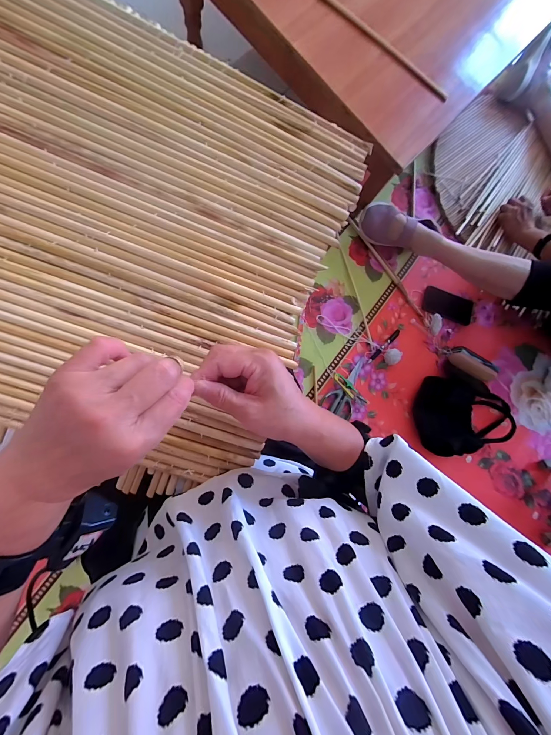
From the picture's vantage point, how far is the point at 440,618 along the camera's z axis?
0.176 m

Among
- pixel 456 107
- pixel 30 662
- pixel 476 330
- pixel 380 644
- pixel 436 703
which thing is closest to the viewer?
pixel 436 703

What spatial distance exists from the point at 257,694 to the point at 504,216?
114.9 centimetres

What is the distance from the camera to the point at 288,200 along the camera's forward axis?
0.328 m

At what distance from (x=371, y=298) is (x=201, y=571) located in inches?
30.52

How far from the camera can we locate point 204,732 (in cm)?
13.7

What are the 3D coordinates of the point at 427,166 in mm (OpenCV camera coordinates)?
(447, -591, 855)

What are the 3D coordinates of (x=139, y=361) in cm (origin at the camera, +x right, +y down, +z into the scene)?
(-9.4, -0.4, 20.0)

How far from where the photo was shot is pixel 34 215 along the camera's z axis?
28.6cm

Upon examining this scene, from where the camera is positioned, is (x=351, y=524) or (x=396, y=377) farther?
(x=396, y=377)

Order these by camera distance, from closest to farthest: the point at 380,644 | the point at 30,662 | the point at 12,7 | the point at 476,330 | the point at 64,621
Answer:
the point at 380,644
the point at 30,662
the point at 64,621
the point at 12,7
the point at 476,330

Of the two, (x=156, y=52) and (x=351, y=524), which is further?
(x=156, y=52)

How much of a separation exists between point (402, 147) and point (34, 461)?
31.74 inches

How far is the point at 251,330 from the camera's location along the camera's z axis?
328 mm

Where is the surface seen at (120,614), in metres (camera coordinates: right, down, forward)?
(-0.112, 0.178, 0.209)

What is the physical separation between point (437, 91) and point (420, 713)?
95.0cm

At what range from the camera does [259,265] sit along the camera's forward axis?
1.076ft

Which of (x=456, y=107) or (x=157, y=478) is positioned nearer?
(x=157, y=478)

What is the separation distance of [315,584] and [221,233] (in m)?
0.330

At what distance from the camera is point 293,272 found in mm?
338

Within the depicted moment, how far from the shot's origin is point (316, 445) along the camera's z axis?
0.878ft

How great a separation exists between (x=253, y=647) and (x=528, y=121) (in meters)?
1.435

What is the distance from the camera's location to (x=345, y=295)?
81.2 cm
